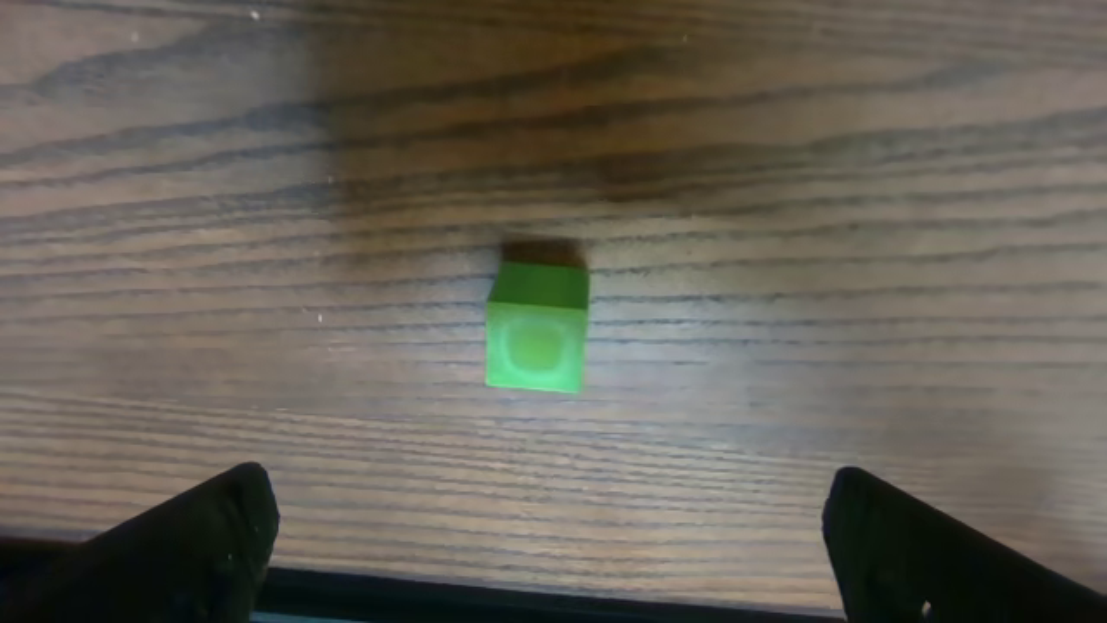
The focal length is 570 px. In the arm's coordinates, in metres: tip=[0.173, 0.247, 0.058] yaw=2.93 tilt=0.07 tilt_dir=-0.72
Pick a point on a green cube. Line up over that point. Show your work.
Green cube: pixel (538, 329)
Where the gripper would land: (568, 347)
Error right in the image ≈ -0.007 m
Error up in the image ≈ 0.006 m
Image right, in the arm's axes = (cos(yaw), sin(yaw)) = (cos(2.93), sin(2.93)) = (-0.978, 0.210)
Image up, in the arm's axes = (-sin(yaw), cos(yaw)) = (-0.210, -0.978)
Move = error right × image right + error up × image up = -0.007 × (-0.978, 0.210) + 0.006 × (-0.210, -0.978) = (0.006, -0.007) m
Goal = tip + move = (0.173, 0.247) + (0.006, -0.007) = (0.179, 0.240) m
Distance to move = √(0.006² + (-0.007)²) = 0.009 m
Lined up to begin with (within 0.02 m)? 0.009 < 0.02, so yes
